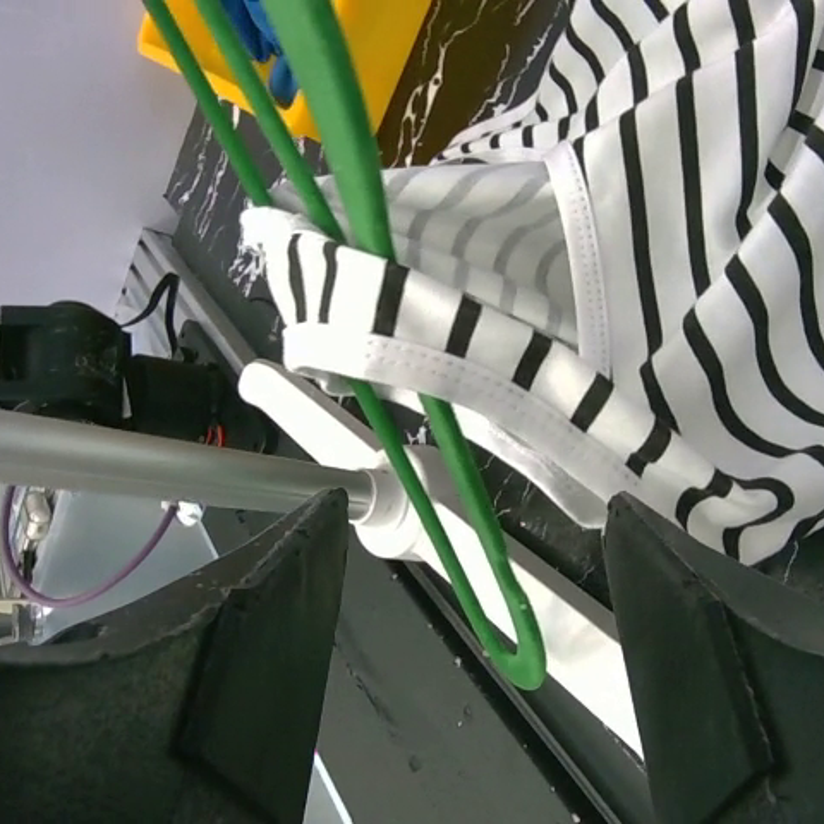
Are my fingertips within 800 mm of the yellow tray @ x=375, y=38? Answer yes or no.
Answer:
Yes
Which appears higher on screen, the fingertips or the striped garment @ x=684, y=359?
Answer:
The striped garment @ x=684, y=359
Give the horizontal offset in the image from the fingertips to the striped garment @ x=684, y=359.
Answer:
Right by 62 mm
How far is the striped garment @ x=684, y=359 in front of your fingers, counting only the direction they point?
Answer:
Approx. 59 mm
